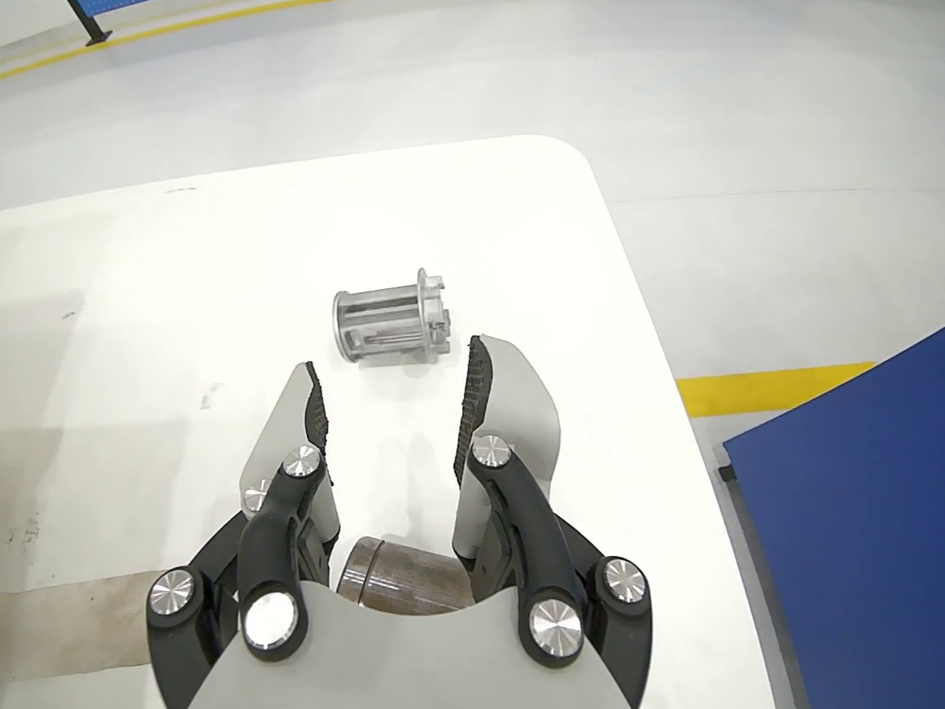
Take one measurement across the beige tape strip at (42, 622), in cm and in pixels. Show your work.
True span ≈ 4.8 cm
Endpoints: (39, 588), (49, 675)
Apparent span = √((49 - 39)² + (675 - 588)²) = 88 px
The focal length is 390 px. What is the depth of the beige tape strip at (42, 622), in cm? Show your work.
Distance from the camera = focal length · true span / apparent span = 390 · 4.8 / 88 = 21.3 cm
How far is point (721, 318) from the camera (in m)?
0.954
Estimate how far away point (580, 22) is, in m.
1.604
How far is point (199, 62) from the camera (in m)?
1.794
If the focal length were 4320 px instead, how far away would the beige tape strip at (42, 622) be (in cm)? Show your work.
Distance from the camera = focal length · true span / apparent span = 4320 · 4.8 / 88 = 235.6 cm
